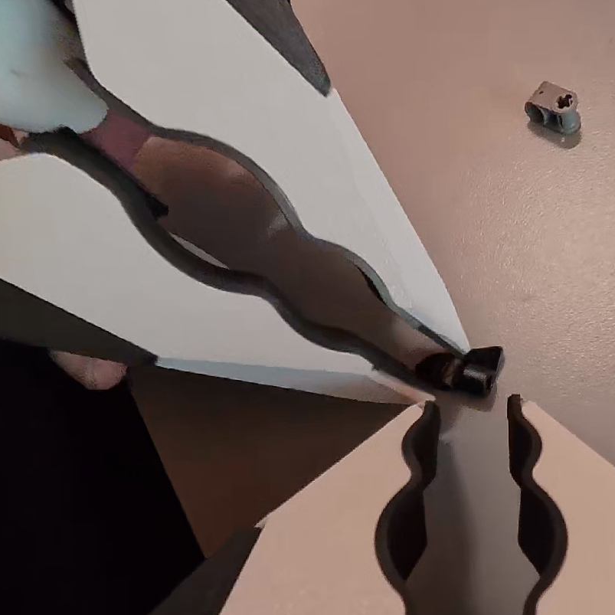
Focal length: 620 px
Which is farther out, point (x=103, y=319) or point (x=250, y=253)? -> Point (x=250, y=253), by depth.
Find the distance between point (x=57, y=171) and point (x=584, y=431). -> Approximately 11.8 centimeters.
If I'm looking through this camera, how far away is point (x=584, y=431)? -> It's 13.7 centimeters away.
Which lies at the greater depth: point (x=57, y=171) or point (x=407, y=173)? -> Point (x=407, y=173) is further away.
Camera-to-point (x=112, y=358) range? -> The camera is 14.0 centimeters from point (x=112, y=358).
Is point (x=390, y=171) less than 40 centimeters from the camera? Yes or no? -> yes
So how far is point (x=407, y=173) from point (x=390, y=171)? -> They're about 0.6 centimeters apart.
